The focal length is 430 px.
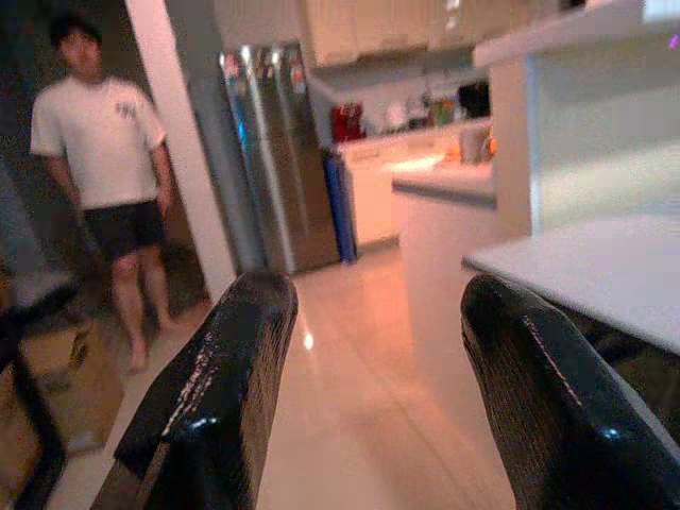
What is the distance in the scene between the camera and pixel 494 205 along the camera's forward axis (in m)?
0.840

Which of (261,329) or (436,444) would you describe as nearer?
(261,329)

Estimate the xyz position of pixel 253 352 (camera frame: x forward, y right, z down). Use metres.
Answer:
(0.068, -0.014, 0.015)

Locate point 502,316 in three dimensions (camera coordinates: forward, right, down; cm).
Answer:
(8.2, 3.0, 1.2)

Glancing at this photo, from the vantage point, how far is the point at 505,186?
0.790m

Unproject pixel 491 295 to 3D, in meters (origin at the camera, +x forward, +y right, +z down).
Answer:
(0.089, 0.030, 0.009)

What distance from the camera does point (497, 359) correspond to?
81 millimetres

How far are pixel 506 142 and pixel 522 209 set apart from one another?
121 millimetres

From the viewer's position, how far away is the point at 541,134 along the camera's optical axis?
2.394ft

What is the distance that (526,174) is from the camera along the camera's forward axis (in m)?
0.742

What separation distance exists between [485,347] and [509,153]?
745 millimetres

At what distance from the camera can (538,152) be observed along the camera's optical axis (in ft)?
2.418

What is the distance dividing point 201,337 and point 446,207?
99.1 cm

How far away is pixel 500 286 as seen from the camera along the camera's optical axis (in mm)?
92

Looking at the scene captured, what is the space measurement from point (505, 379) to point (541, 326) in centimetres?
1.3

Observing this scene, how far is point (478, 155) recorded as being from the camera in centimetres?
103.4

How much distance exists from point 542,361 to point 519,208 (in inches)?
30.25

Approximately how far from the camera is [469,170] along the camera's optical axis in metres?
0.976

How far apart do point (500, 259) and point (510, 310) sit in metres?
0.626
